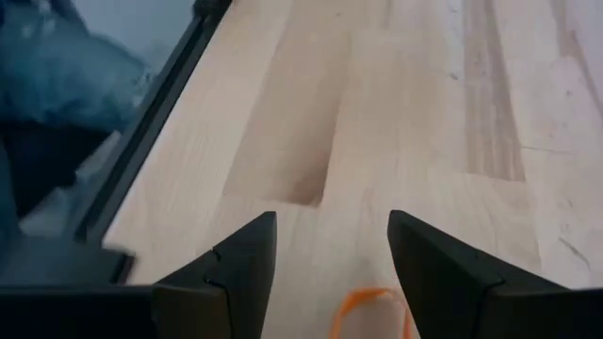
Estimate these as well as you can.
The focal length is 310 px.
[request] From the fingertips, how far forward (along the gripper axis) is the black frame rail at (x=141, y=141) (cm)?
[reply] About 6.2 centimetres
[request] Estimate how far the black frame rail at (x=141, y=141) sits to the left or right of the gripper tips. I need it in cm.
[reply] 9.7 centimetres left
